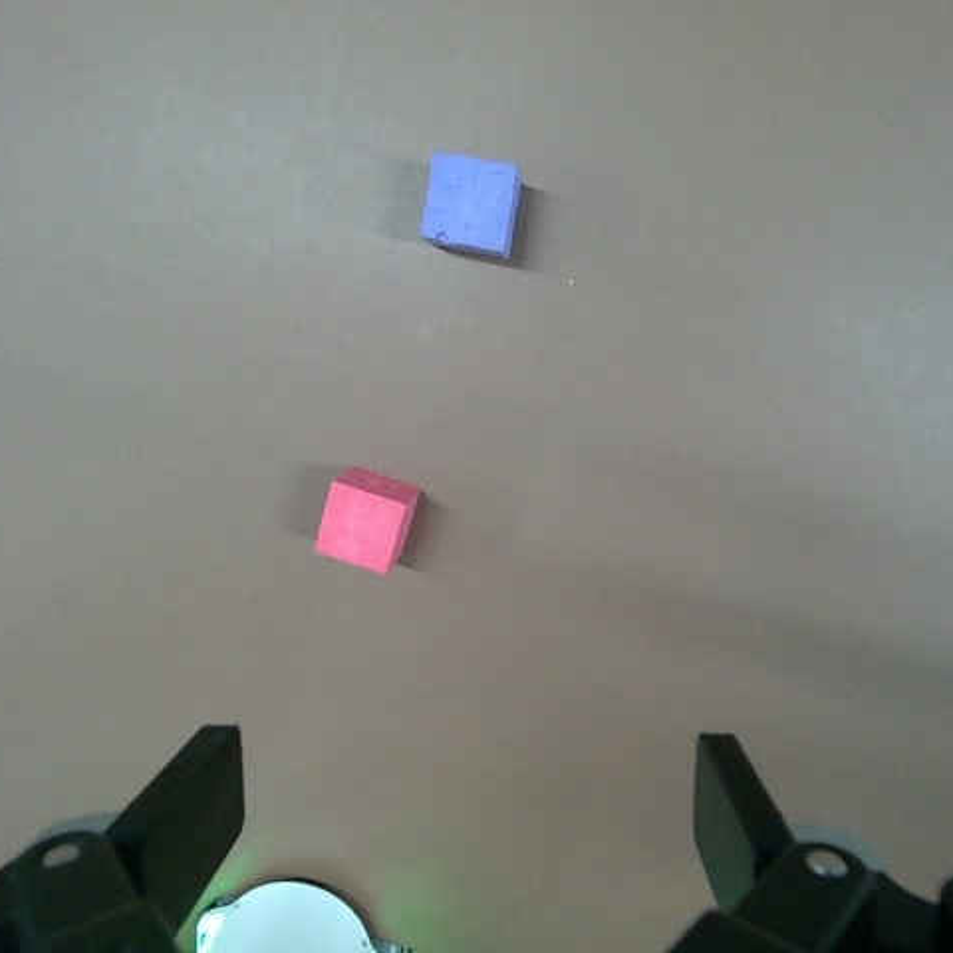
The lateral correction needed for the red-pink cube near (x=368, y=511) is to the left.
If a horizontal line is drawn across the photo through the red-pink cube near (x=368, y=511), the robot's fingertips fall below it.
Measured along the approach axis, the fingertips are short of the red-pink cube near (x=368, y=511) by 43 centimeters.
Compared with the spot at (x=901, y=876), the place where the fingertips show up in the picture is higher.
